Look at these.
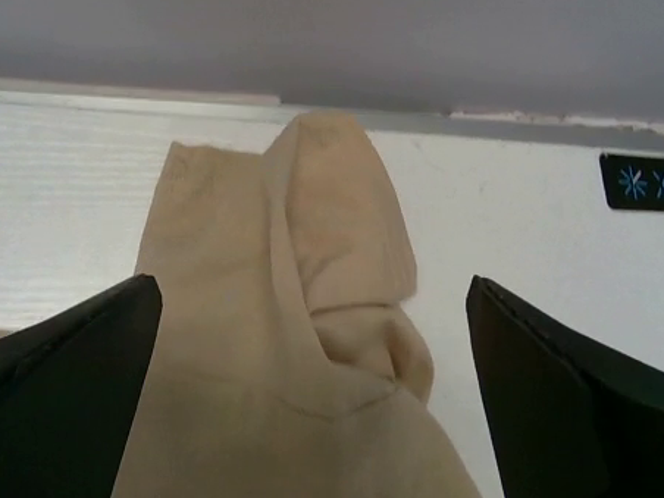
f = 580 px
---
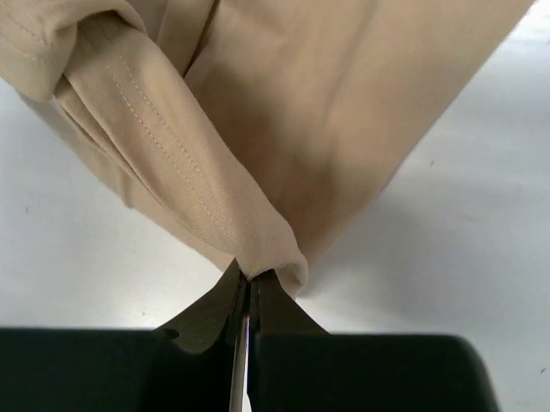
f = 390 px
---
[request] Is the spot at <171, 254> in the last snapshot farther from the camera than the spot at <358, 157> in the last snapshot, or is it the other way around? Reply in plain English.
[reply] The more distant is the spot at <171, 254> in the last snapshot.
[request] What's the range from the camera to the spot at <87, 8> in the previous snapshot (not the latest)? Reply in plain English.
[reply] It's 20.9 centimeters away.
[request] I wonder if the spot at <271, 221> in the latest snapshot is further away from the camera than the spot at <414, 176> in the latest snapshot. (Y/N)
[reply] N.
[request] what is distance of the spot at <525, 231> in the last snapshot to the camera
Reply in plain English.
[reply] I'd estimate 19.0 centimeters.
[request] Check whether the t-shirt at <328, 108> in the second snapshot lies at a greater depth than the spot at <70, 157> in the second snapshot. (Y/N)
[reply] N.
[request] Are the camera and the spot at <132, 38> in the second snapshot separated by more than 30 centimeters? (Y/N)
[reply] N.
